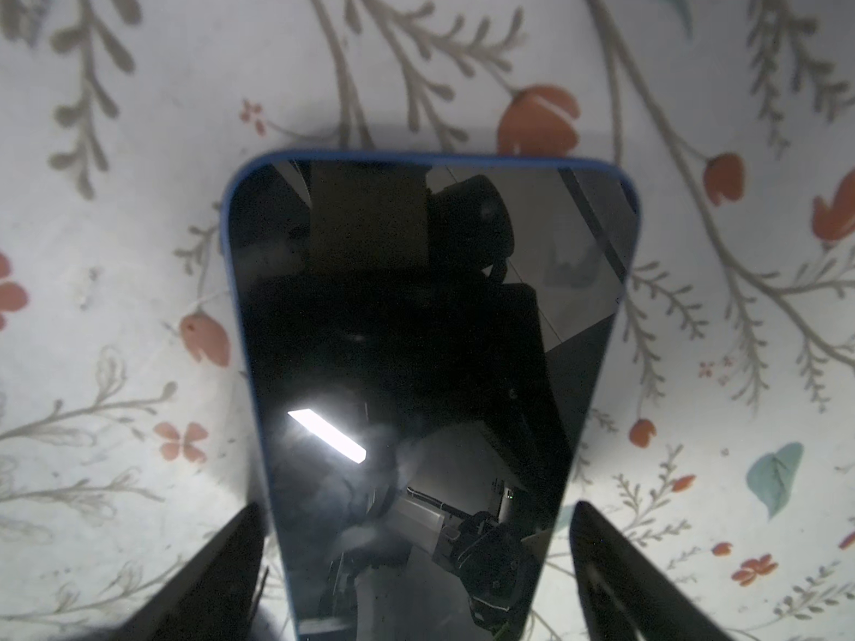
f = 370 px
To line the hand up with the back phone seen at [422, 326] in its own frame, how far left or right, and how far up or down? You'd move 0.2 cm to the right and 5.1 cm up.
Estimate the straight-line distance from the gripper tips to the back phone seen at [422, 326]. 5.1 cm from the fingertips.
